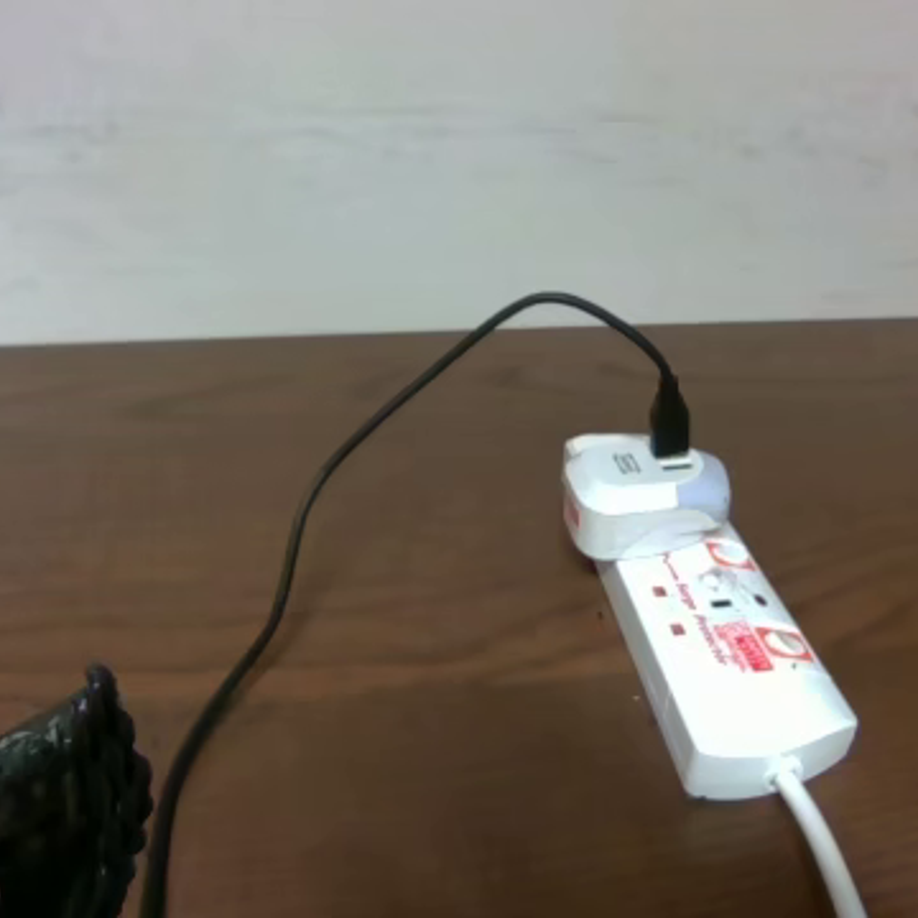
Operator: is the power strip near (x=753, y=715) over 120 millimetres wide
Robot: Nope
